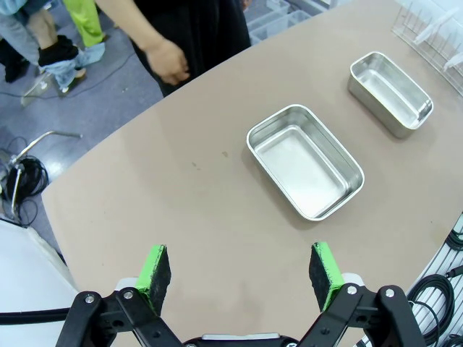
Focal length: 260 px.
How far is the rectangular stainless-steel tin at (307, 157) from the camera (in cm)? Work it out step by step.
Physical size ≈ 12.4 cm
Edge pixels: (276, 183), (334, 137)
Size in the image = √((334 − 276)² + (183 − 137)²) = 74 px
Distance = focal length × physical size ÷ size in the image = 260 × 12.4 ÷ 74 = 43.6 cm
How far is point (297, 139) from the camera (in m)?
0.465
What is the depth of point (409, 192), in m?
0.414
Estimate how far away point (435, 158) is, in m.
0.432
